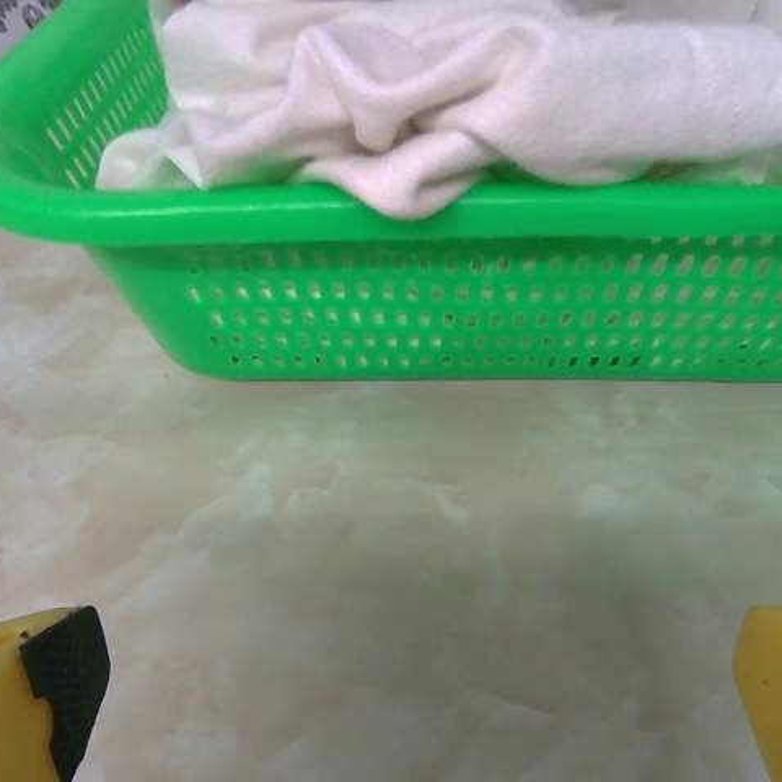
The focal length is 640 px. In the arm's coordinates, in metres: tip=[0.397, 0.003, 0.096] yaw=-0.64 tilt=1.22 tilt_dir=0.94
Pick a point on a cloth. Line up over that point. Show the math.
Cloth: pixel (391, 101)
Spot straight below the gripper: below the picture
Error right in the picture ≈ -0.005 m
Error up in the picture ≈ 0.092 m
Picture right, in the arm's axes = (cos(yaw), sin(yaw)) = (cos(-0.64), sin(-0.64)) = (0.802, -0.597)
Picture up, in the arm's axes = (-sin(yaw), cos(yaw)) = (0.597, 0.802)
Move = error right × picture right + error up × picture up = -0.005 × (0.802, -0.597) + 0.092 × (0.597, 0.802) = (0.051, 0.077) m
New position = tip + move = (0.397, 0.003) + (0.051, 0.077) = (0.448, 0.080) m
Distance to move = √(0.051² + 0.077²) = 0.092 m
Already lined up (within 0.02 m)? 0.092 ≥ 0.02, so no
